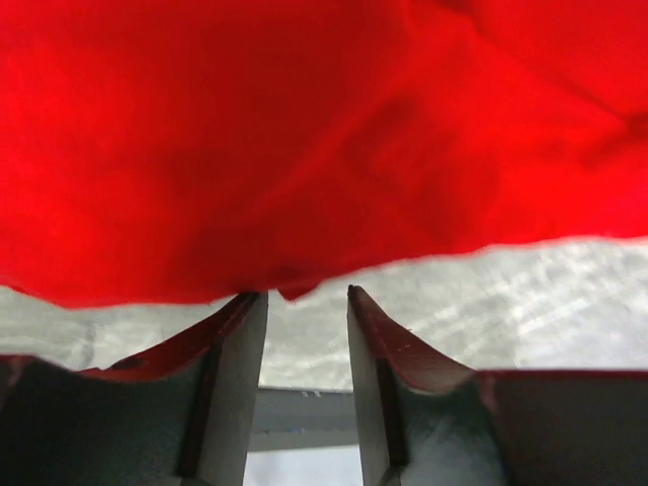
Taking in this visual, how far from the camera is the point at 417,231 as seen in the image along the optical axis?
161mm

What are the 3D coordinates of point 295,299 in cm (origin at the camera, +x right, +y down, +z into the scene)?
(-1.3, 2.6, 19.1)

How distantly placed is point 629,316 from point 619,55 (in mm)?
275

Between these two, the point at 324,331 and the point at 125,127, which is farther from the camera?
the point at 324,331

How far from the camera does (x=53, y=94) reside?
0.329ft

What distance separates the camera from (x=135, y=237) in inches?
5.36

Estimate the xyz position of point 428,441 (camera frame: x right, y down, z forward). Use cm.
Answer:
(1.3, 2.4, 4.7)

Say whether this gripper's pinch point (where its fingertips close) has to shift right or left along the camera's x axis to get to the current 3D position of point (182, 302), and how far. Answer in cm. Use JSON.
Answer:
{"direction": "left", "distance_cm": 5.3}

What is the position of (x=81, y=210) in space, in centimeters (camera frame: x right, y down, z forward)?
(-7.7, -1.1, 12.5)

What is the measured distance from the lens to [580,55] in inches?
5.01

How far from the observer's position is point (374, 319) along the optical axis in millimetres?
106

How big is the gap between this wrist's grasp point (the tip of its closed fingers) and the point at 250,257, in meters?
0.03

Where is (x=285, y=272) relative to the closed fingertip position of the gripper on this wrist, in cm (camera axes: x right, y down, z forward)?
(-0.9, -0.7, 0.7)

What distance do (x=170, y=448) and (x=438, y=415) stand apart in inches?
1.70

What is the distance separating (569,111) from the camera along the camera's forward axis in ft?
0.47

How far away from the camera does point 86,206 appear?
0.12 m

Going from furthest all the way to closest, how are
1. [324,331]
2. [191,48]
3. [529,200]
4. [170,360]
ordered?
1. [324,331]
2. [529,200]
3. [191,48]
4. [170,360]

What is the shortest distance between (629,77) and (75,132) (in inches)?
6.99

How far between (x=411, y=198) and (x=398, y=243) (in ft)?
0.07

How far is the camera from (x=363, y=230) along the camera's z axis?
154 millimetres

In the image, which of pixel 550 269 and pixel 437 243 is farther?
pixel 550 269

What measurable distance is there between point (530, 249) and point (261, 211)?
14.9cm

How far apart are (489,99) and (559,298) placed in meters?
0.19

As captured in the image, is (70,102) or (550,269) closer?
(70,102)

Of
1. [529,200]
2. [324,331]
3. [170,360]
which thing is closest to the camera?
[170,360]

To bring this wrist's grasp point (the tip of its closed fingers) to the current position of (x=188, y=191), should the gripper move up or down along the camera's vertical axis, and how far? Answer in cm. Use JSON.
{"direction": "up", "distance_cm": 3.5}

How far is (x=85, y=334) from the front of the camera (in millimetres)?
181
